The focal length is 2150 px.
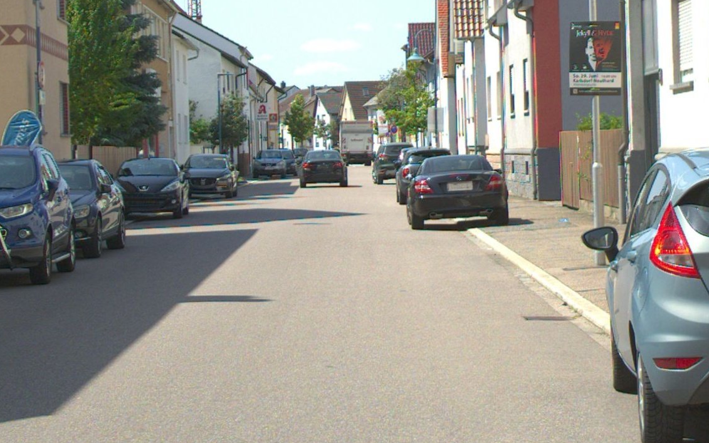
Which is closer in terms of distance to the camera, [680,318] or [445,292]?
[680,318]

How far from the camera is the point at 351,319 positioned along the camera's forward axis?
62.6 ft

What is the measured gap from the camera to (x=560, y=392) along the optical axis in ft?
43.8

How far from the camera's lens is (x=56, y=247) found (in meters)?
24.8

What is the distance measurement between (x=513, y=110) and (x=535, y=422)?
177 feet

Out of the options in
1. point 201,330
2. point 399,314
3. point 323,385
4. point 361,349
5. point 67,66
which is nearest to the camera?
point 323,385

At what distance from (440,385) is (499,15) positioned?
195 ft

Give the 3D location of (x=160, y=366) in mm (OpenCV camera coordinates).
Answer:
(-1344, 1001, 14927)

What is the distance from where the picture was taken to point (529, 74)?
193 feet

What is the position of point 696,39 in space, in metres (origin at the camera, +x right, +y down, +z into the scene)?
(4.82, -2.56, 30.24)

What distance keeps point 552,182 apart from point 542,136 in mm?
3969

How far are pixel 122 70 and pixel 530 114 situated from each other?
452 inches

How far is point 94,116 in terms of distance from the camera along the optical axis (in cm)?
6032

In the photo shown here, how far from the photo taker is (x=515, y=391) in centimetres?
1336

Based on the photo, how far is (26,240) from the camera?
80.4ft

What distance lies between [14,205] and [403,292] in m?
4.90

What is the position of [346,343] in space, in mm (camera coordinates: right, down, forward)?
(-58, 931, 16573)

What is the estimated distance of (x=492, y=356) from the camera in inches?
611

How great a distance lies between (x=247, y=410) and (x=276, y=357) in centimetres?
305

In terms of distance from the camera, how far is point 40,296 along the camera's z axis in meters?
23.2

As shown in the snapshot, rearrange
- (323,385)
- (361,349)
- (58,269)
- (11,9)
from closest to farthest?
(323,385), (361,349), (58,269), (11,9)

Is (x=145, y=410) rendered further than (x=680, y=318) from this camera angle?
Yes

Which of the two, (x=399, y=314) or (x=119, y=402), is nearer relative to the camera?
(x=119, y=402)
